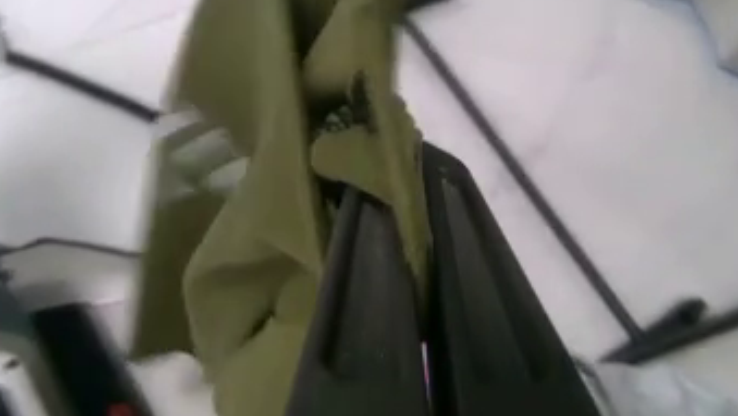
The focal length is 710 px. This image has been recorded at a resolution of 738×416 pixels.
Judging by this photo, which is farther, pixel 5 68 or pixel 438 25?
pixel 438 25

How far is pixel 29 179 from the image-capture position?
1042mm

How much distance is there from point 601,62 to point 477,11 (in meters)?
0.254

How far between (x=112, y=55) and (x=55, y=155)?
205 mm

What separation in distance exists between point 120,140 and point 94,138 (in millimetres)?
40

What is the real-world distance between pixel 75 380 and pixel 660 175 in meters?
1.010

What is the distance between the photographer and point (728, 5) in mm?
1315

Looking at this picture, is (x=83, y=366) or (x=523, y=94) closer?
(x=83, y=366)

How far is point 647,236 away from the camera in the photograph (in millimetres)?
1200

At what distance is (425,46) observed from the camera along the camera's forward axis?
1274 mm

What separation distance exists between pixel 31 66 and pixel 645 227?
106.2 cm

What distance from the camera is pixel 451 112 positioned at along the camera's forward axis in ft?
4.033

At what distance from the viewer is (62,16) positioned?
1.163m

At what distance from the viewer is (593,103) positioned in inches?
50.85

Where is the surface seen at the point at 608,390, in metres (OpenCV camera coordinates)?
(0.196, 0.149, 0.582)

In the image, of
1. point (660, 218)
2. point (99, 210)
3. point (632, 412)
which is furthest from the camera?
point (660, 218)

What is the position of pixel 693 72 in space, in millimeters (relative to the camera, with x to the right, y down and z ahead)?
(629, -263, 1361)

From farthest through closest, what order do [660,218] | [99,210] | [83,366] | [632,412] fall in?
[660,218]
[99,210]
[83,366]
[632,412]

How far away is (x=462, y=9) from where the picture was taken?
1.328 meters

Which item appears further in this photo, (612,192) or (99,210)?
(612,192)

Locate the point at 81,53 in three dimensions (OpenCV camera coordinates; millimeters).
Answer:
(-481, -259, 1143)

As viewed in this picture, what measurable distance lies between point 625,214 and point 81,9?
100.1cm

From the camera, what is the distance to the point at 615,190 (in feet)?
4.018
